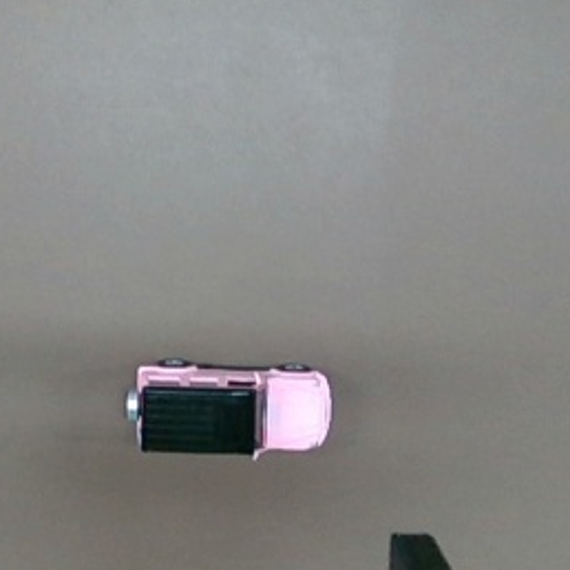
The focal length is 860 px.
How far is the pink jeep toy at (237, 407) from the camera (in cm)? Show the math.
Actual size ≈ 13.0 cm
Edges: (126, 404), (329, 411)
Size in pixels = √((329 - 126)² + (411 - 404)²) = 203 px
Depth = focal length · actual size / size in pixels = 860 · 13.0 / 203 = 55.1 cm
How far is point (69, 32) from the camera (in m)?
0.563
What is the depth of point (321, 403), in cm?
54.8
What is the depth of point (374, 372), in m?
0.573
